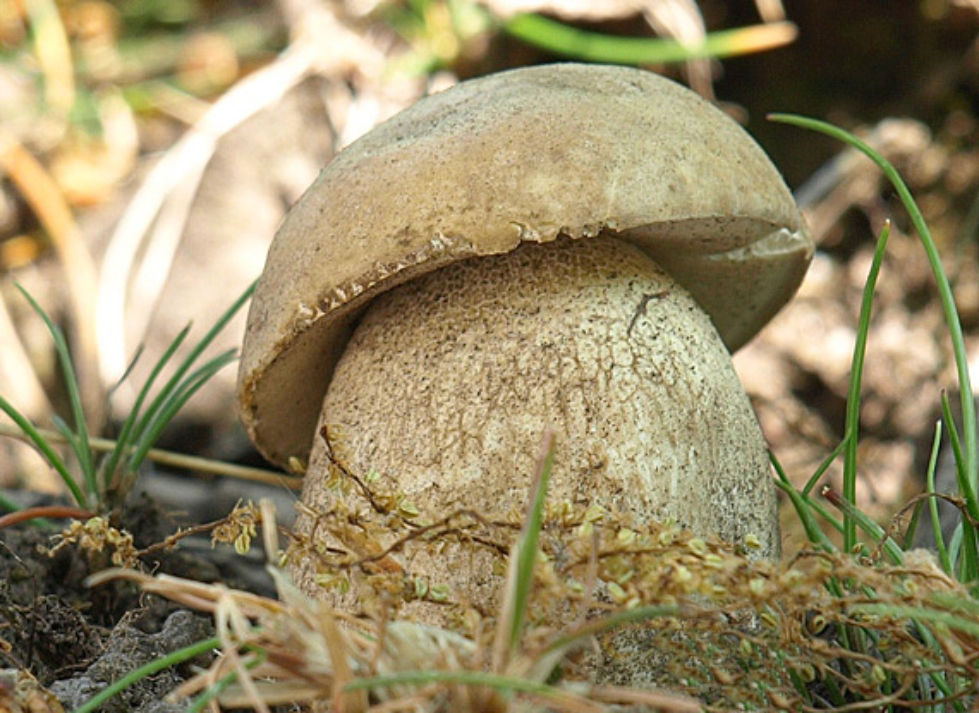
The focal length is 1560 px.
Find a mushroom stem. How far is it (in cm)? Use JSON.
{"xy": [553, 371], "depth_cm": 23.3}
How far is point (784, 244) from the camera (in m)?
0.260
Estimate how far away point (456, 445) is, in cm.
23.1
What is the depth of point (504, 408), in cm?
23.1
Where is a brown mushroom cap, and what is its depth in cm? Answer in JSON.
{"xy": [517, 198], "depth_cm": 21.9}
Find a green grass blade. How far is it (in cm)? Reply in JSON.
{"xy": [942, 296], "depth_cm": 23.1}
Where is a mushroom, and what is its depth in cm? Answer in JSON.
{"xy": [533, 306], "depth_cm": 23.8}
